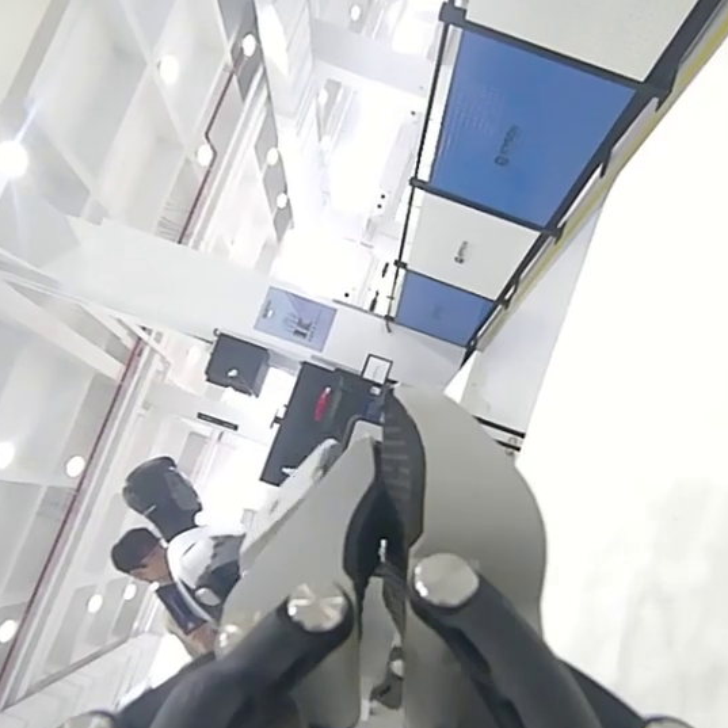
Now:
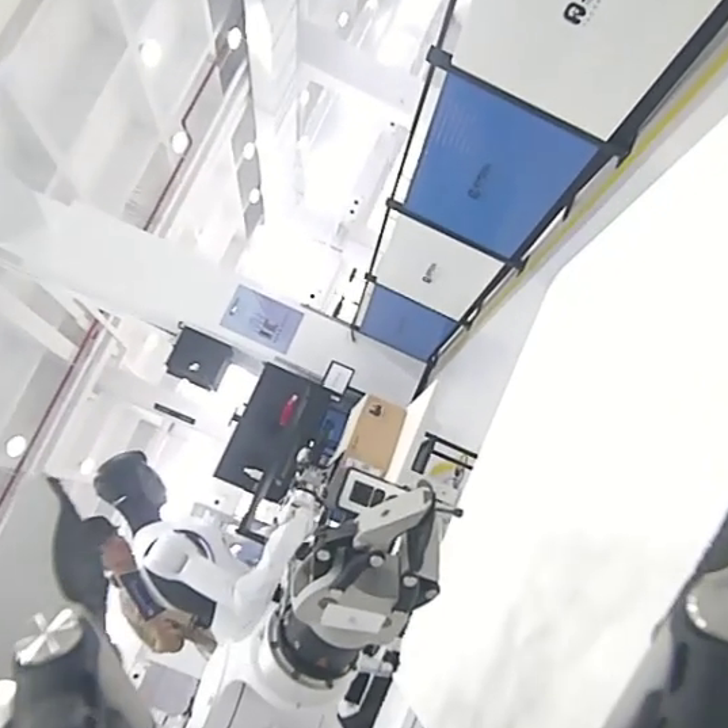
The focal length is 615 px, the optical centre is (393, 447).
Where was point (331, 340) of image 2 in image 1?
[366, 334]
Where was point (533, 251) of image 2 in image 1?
[570, 215]
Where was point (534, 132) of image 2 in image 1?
[562, 82]
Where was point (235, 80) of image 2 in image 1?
[253, 87]
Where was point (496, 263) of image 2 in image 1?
[531, 233]
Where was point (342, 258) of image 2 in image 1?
[373, 254]
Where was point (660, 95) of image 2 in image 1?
[703, 21]
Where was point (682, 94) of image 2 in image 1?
out of view
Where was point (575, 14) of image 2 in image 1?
out of view
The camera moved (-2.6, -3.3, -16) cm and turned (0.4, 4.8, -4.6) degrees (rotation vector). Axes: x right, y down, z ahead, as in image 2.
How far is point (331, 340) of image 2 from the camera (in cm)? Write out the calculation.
In image 1: (366, 334)
Lens distortion: small
Corrected for the turn = (366, 334) rotated by (-0.4, -4.8, 4.6) degrees = (323, 334)
Shift in x = 323 - 331 = -8 px, too small to triangulate
Estimated depth ≈ 604.9 cm
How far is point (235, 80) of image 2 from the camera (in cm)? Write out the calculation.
In image 1: (253, 87)
Lens distortion: small
Corrected for the turn = (253, 87) rotated by (-0.4, -4.8, 4.6) degrees = (228, 73)
Shift in x = 228 - 235 = -7 px, too small to triangulate
Estimated depth ≈ 750.2 cm
